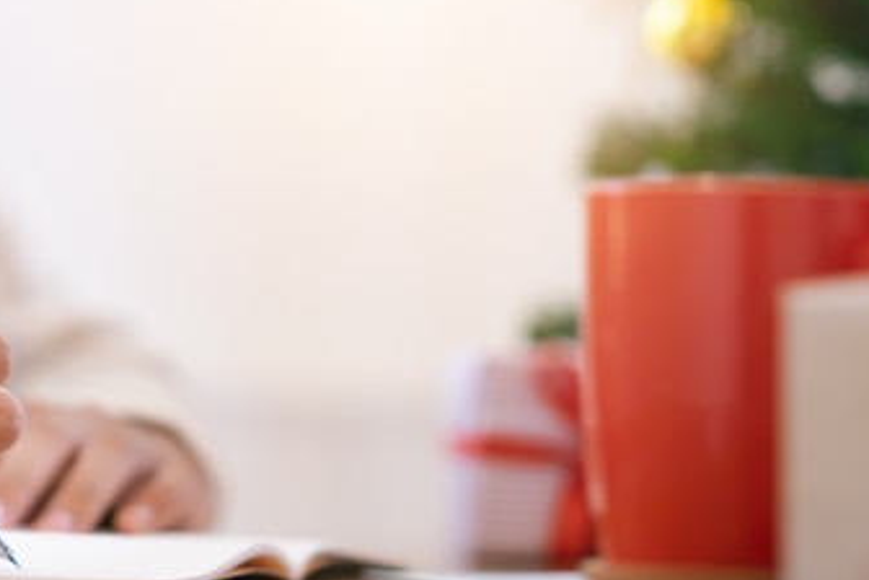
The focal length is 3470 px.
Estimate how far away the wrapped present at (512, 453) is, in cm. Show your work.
Edge pixels: (513, 351), (533, 562)
True size ≈ 9.4 cm
Size in pixels = sqrt((533 - 513)^2 + (562 - 351)^2) = 212 px
Distance = focal length * true size / size in pixels = 3470 * 9.4 / 212 = 153.9 cm
